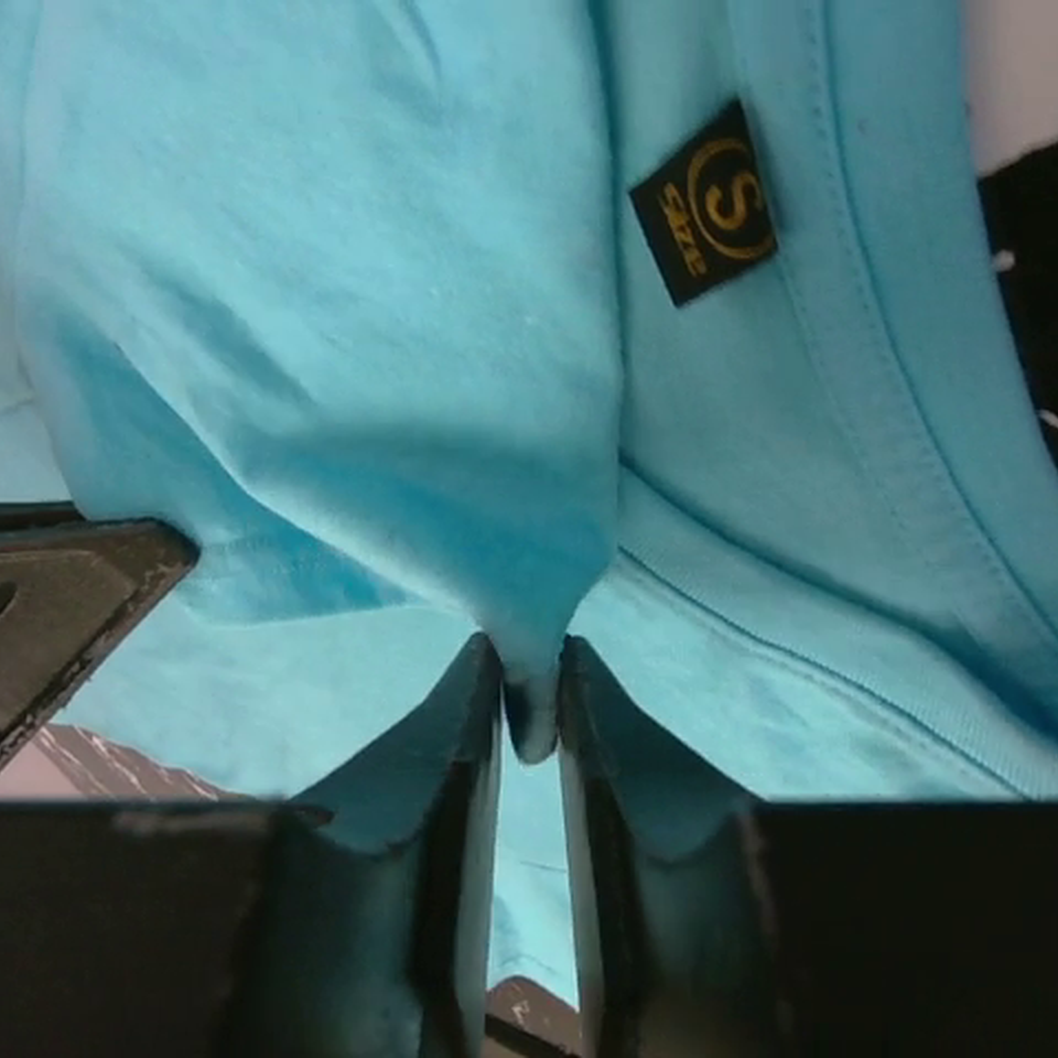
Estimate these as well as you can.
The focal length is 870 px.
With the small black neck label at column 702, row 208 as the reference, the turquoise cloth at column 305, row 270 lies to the left in the picture.
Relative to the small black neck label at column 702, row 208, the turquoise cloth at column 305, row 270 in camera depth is farther.
